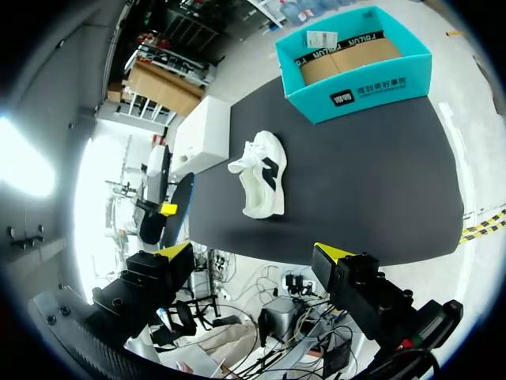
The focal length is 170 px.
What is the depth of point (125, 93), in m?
3.020
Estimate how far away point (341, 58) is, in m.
0.389
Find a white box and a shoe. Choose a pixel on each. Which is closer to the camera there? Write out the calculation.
White box: at (202, 136), depth ≈ 64.9 cm
Shoe: at (261, 166), depth ≈ 47.8 cm
Depths: 47.8 < 64.9
Closer: shoe
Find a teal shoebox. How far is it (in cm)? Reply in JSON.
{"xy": [368, 71], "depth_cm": 22.5}
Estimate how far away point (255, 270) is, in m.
1.513
